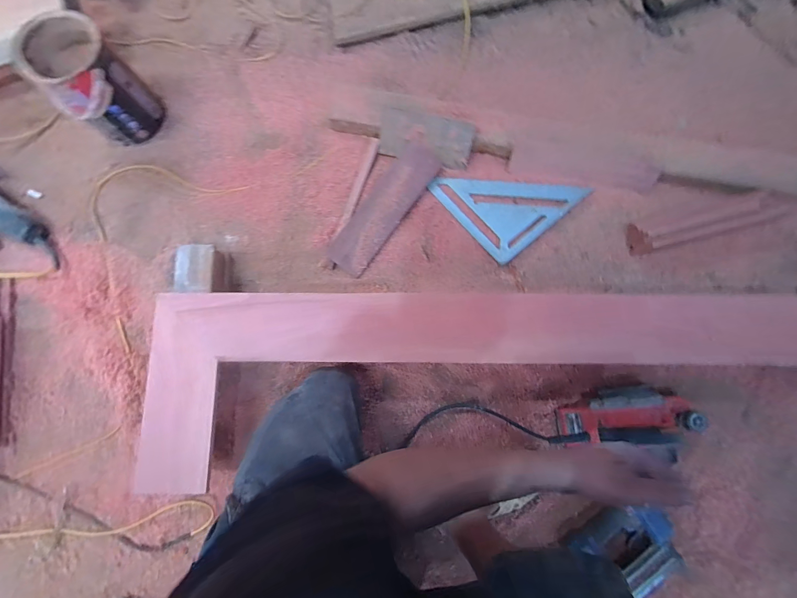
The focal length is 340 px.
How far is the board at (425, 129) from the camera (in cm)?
81.0
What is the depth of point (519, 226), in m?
0.800
